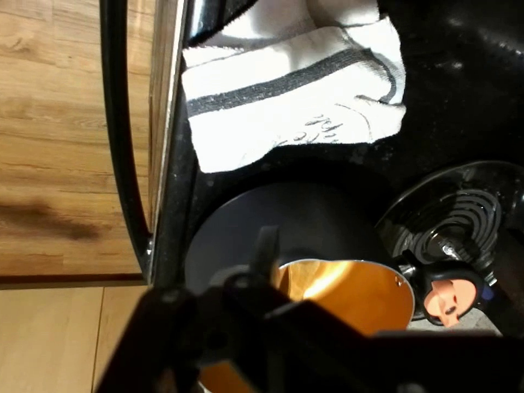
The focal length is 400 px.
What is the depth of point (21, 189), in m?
1.32
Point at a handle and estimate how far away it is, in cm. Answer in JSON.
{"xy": [144, 238], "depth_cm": 52.1}
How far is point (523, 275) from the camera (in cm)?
13.8
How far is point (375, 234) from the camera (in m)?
0.42
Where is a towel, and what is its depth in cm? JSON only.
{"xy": [294, 78], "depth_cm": 30.6}
